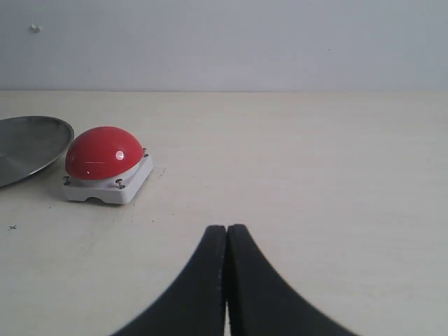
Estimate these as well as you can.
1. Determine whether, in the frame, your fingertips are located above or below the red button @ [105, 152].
below
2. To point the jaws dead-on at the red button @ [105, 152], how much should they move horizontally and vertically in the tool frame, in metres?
left by 0.133 m / down by 0.063 m
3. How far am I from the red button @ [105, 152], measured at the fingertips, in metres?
about 0.312 m
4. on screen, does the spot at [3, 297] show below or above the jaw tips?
below
